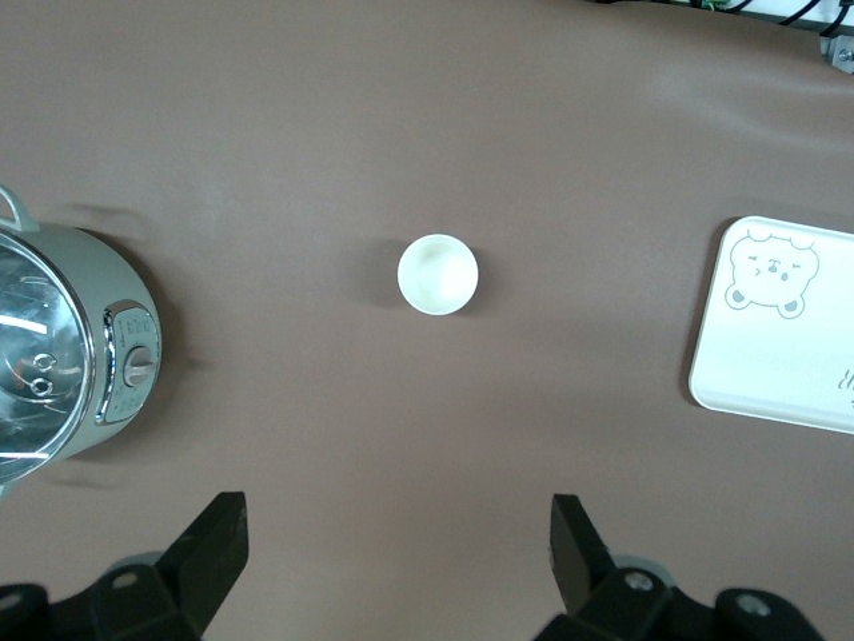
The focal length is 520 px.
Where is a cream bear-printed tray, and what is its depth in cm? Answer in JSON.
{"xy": [775, 346], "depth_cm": 58.8}
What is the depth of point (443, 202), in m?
0.573
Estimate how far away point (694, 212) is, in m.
0.575
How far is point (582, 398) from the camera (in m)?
0.596
